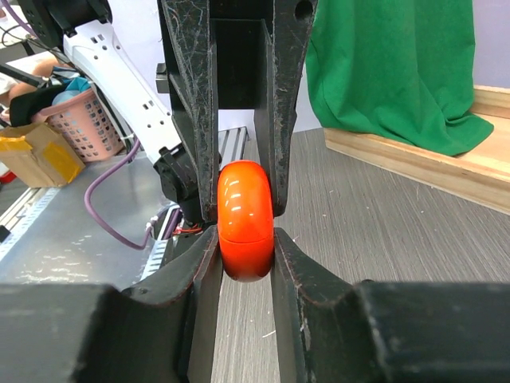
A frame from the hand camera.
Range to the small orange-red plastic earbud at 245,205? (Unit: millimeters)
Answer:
The small orange-red plastic earbud at 245,205 appears at a camera distance of 109 mm.
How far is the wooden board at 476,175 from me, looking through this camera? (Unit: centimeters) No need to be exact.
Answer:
The depth of the wooden board at 476,175 is 40 cm.
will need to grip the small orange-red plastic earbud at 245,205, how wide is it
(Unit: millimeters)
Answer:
The real width of the small orange-red plastic earbud at 245,205 is roughly 20 mm.
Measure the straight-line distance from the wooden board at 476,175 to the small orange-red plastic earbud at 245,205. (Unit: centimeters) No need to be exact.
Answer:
The distance separating the wooden board at 476,175 and the small orange-red plastic earbud at 245,205 is roughly 42 cm.
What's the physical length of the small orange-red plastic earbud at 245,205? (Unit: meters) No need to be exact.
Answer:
The longest side of the small orange-red plastic earbud at 245,205 is approximately 0.05 m.
